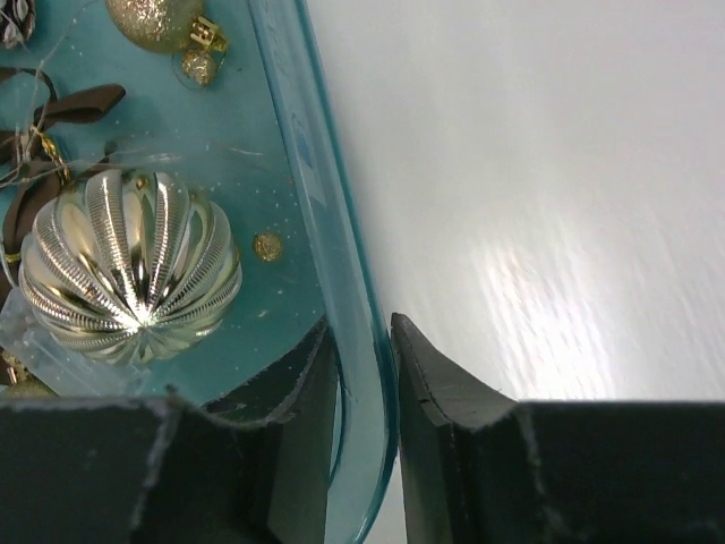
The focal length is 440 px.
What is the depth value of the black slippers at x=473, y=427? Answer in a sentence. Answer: I can't see the black slippers here.
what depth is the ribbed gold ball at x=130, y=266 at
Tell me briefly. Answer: Around 16cm.
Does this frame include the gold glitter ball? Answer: Yes.
